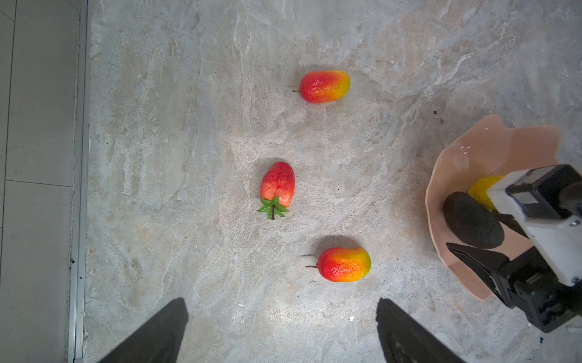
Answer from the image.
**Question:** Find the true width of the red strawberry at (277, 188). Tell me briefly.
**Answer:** Looks like 4.9 cm.

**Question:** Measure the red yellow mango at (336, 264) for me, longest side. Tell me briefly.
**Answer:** I'd say 8.2 cm.

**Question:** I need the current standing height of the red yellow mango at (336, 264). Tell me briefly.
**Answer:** Its top is 2.7 cm up.

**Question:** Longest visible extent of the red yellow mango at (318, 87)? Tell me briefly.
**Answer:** Maybe 7.8 cm.

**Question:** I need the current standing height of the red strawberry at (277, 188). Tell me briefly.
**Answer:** Its top is 4.3 cm up.

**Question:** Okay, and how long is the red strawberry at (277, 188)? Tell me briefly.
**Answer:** My estimate is 8.2 cm.

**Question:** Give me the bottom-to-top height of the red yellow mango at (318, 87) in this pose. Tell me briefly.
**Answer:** It stands 3.8 cm high.

